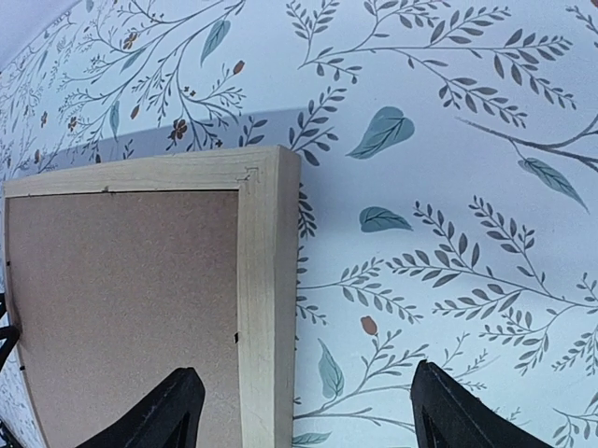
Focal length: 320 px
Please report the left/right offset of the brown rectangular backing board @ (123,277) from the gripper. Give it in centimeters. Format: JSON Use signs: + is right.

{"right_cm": -10.8}

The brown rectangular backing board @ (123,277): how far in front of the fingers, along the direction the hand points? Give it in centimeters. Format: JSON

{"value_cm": 7.8}

